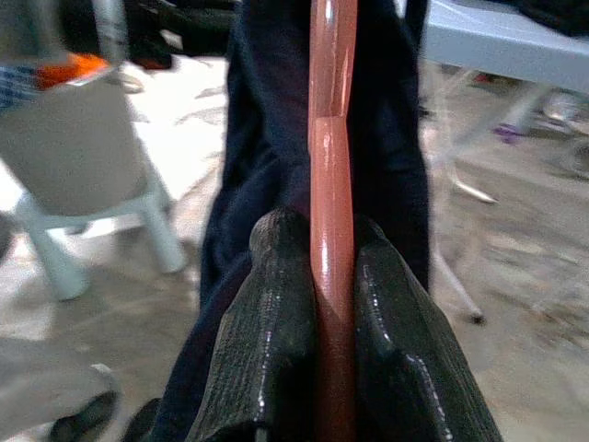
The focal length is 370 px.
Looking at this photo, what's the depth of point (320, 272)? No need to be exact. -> Around 7 centimeters.
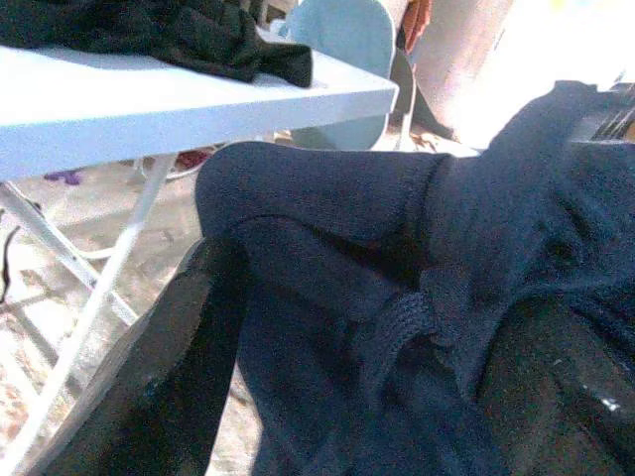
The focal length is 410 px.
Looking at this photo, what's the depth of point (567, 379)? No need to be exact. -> Around 6 centimeters.
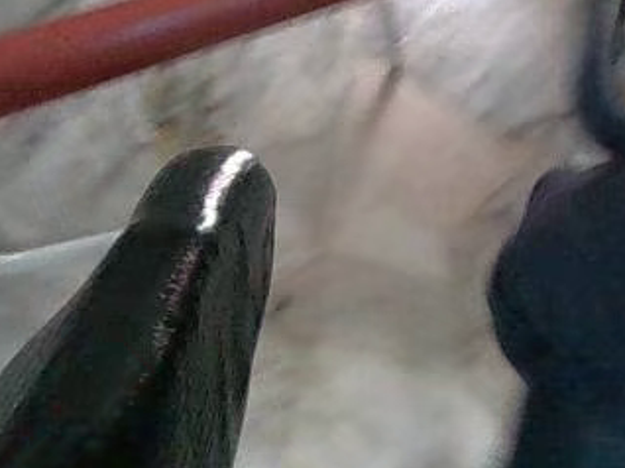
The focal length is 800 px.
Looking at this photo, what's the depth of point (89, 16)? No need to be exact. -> Around 8 centimeters.
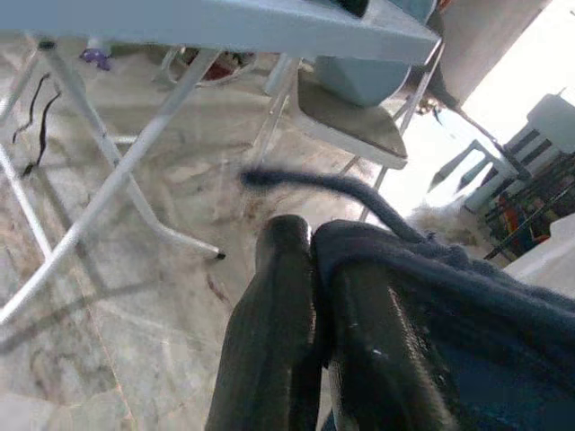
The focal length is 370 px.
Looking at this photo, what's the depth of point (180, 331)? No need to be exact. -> Around 82 centimeters.
